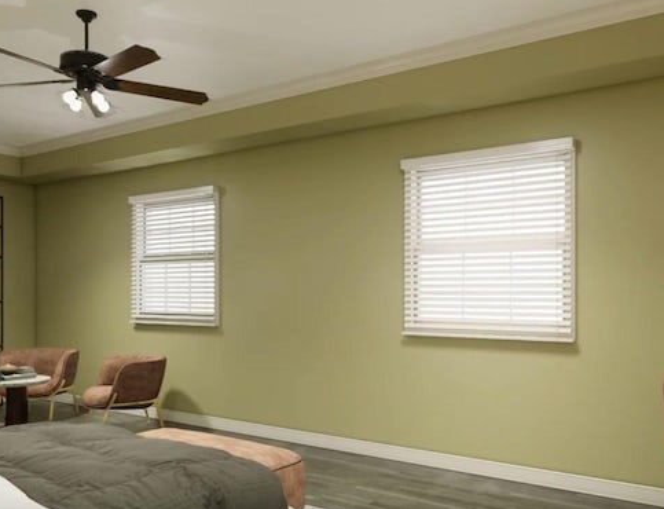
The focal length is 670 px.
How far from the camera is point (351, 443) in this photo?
5478mm

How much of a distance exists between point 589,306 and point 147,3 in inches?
132

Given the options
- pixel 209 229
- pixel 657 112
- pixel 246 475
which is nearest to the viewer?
pixel 246 475

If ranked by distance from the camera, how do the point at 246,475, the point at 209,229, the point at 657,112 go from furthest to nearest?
the point at 209,229 → the point at 657,112 → the point at 246,475

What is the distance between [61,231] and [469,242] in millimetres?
5232

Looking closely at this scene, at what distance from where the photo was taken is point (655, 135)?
425cm

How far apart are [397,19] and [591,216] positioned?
1801 millimetres

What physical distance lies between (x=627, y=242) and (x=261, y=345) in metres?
3.25

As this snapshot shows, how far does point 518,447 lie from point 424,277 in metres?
1.40

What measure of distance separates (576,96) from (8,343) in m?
6.85

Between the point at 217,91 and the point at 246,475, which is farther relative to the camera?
the point at 217,91

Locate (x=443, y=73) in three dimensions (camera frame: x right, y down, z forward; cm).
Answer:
(77, -125, 466)

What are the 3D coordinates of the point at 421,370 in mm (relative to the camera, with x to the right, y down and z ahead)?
(685, 892, 5164)

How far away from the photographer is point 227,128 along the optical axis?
586 centimetres

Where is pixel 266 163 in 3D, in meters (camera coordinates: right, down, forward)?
(-0.61, -0.84, 6.19)

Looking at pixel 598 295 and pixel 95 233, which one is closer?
pixel 598 295

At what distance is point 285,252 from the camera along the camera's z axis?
6.02m

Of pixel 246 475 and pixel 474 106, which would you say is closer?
pixel 246 475

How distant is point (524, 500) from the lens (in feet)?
13.8

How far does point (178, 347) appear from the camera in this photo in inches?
269

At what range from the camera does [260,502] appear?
2818 millimetres

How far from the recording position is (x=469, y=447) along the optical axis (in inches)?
192

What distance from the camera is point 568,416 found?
4.50 meters
